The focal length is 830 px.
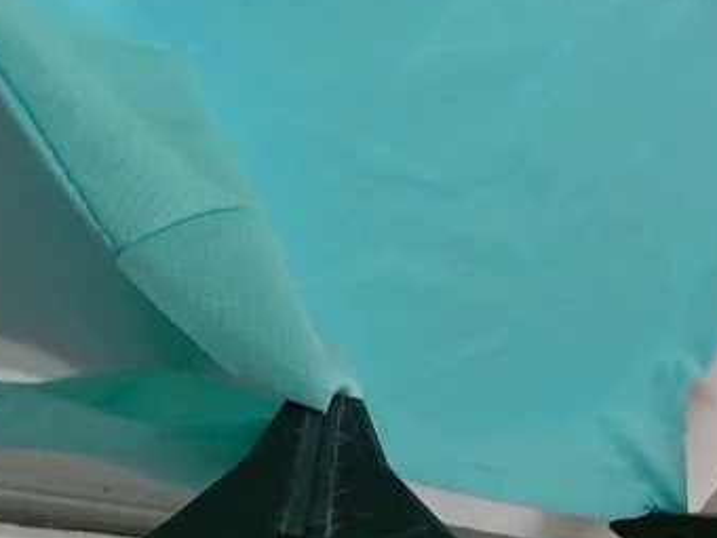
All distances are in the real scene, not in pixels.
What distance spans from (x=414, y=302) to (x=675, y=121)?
6.38 inches

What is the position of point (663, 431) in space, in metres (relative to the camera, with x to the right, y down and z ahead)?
(0.207, 0.111, 0.556)

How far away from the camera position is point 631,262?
44.5cm

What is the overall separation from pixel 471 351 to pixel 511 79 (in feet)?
0.45

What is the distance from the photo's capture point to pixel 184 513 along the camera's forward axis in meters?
0.09

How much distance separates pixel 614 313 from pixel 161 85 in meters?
0.32

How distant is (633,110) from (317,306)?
17.3cm

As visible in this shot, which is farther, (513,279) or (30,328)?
(513,279)

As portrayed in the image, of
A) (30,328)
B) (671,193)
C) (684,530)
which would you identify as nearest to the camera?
(30,328)

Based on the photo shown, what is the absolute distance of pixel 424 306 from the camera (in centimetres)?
35.4

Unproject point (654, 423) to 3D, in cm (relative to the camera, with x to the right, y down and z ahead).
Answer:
(19.9, 10.4, 55.1)

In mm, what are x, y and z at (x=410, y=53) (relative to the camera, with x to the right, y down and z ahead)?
(17, -70, 277)

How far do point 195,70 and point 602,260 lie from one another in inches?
10.28

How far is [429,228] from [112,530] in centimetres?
16.9

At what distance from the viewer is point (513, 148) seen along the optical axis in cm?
33.5

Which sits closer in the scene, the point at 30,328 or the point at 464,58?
the point at 30,328

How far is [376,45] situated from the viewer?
266mm

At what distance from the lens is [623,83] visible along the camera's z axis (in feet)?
1.17

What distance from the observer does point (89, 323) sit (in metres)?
0.26

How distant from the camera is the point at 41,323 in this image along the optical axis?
0.24 meters

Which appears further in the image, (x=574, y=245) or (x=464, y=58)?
(x=574, y=245)

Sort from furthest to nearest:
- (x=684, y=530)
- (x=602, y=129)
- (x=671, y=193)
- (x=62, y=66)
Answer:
(x=684, y=530) → (x=671, y=193) → (x=602, y=129) → (x=62, y=66)

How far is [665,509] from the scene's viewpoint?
532 millimetres
